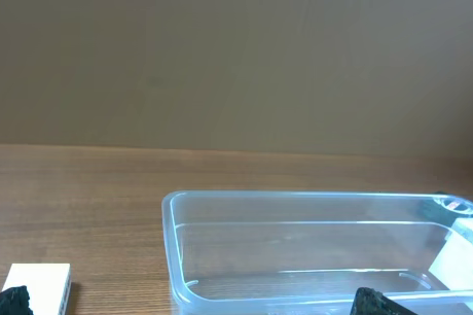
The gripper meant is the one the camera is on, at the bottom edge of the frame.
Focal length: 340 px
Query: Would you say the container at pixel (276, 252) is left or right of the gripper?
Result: Right
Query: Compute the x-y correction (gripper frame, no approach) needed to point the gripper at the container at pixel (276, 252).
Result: 8.5 centimetres right, then 14.2 centimetres down
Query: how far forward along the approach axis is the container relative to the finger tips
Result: 20.9 centimetres
